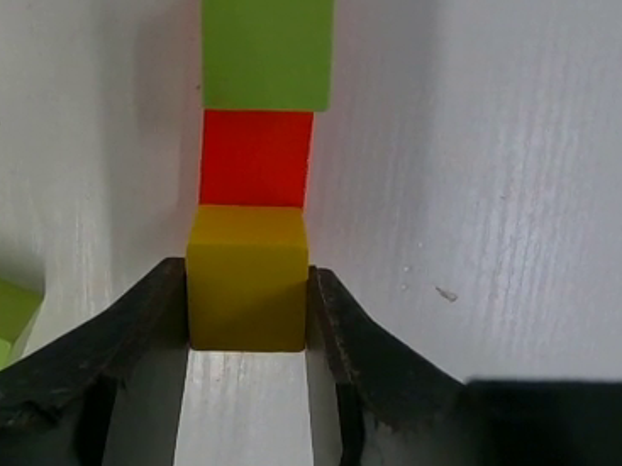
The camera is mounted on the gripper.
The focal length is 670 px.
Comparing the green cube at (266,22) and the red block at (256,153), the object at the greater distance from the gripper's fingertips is the green cube.
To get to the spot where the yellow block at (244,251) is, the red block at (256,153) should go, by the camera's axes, 0.002 m to the left, 0.021 m down and 0.020 m back.
